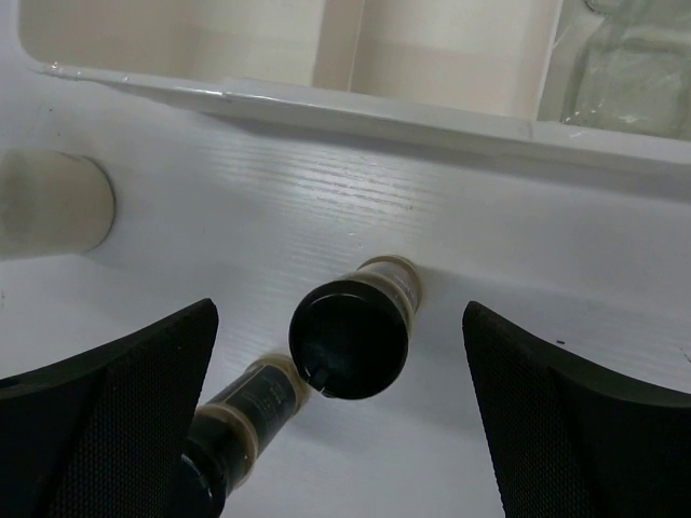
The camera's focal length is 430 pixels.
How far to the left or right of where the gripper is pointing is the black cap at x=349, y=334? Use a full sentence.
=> The lateral shift required before the jaws line up with the black cap at x=349, y=334 is 0.4 centimeters to the right.
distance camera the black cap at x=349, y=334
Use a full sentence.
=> The picture puts the black cap at x=349, y=334 at a depth of 13.7 centimeters.
